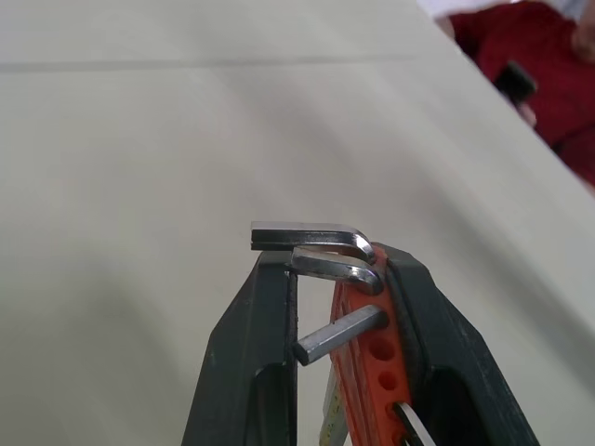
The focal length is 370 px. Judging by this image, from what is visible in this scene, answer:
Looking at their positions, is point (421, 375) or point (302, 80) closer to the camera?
point (421, 375)

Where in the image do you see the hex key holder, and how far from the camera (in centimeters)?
(370, 349), 6.8 centimeters

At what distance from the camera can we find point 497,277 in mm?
259

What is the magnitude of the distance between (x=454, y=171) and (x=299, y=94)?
0.16 m

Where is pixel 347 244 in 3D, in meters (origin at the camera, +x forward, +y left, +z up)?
(0.080, -0.011, -0.004)

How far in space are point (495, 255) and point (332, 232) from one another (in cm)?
24.2

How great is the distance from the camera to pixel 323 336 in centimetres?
6.5

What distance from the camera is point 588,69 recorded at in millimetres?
864

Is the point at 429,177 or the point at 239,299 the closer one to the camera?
the point at 239,299

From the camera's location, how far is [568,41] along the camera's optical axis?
0.89m

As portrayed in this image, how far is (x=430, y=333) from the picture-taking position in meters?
0.06

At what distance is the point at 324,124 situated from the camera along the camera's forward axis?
247 millimetres

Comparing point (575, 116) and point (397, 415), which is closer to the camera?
point (397, 415)

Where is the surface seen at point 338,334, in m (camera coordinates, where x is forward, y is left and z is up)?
(0.066, -0.008, -0.020)

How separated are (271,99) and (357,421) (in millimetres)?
198

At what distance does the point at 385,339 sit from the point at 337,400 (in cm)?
2.6

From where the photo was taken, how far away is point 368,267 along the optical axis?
0.08 meters

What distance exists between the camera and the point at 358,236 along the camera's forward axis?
0.08 metres
